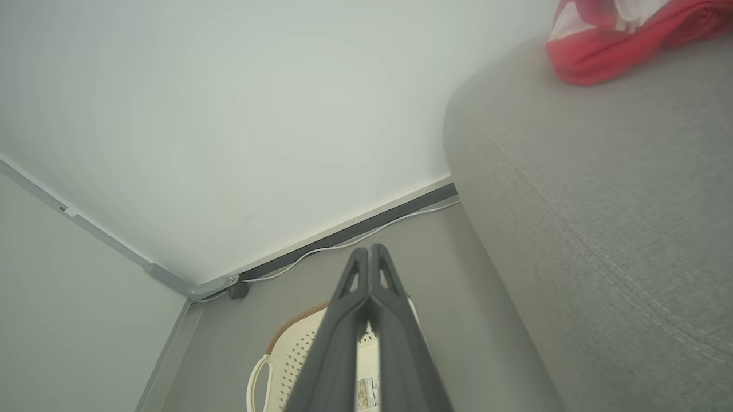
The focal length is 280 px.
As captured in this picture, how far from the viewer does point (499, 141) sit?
31.6cm

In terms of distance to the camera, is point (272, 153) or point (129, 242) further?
point (129, 242)

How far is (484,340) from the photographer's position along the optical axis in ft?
1.670

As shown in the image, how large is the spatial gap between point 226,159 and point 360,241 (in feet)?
1.393

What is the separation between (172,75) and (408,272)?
67.5cm

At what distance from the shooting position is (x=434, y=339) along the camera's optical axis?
55.5 centimetres

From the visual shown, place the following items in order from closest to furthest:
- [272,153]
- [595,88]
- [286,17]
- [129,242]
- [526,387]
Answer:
[595,88]
[526,387]
[286,17]
[272,153]
[129,242]

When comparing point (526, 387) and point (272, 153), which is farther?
point (272, 153)

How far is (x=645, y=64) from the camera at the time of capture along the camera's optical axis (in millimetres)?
232

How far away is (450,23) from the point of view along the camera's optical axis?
0.539 meters

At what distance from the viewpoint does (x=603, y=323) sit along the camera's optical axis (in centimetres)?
17.8

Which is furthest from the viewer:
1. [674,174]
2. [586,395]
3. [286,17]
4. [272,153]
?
[272,153]

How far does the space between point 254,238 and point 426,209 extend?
54.6 cm

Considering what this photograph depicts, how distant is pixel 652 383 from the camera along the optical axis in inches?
6.00

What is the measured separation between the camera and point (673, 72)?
8.27 inches

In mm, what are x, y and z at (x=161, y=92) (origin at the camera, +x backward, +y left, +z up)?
(-588, 439, 291)

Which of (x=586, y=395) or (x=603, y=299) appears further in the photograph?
(x=586, y=395)

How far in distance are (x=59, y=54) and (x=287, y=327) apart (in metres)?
0.709

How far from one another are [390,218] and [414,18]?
0.498 meters

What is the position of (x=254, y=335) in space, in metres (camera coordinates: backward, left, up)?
(-0.811, 0.324, -0.312)

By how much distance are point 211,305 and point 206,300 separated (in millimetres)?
30

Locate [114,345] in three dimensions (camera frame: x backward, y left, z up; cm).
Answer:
(-72.9, 67.9, -31.8)

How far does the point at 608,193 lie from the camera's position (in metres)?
0.196
